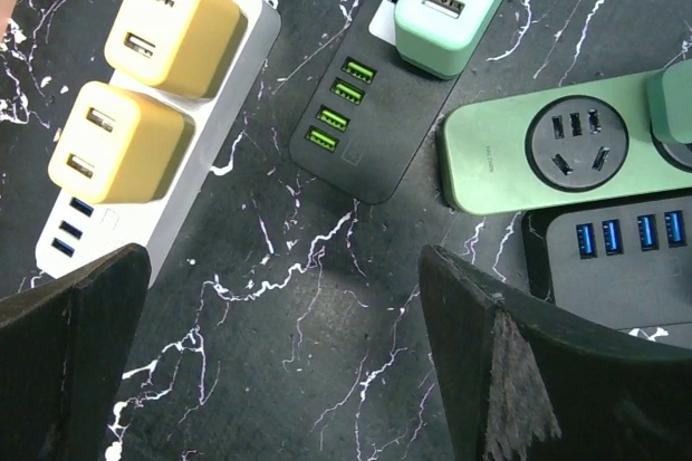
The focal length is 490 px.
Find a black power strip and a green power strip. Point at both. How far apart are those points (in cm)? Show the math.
Black power strip: at (622, 255), depth ~ 18.2 cm
Green power strip: at (493, 184), depth ~ 18.9 cm
Difference across the image ~ 5.4 cm
Depth difference = 18.9 - 18.2 = 0.7 cm
Straight-line distance = sqrt(difference across the image**2 + depth difference**2) = sqrt(5.4**2 + 0.7**2) = 5.4 cm
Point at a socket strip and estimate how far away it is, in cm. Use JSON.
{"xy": [86, 231], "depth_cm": 22.0}
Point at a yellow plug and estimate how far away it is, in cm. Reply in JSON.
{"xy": [178, 28], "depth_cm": 15.7}
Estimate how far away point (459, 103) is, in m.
0.217
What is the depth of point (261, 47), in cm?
21.9
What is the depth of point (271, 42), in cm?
22.8
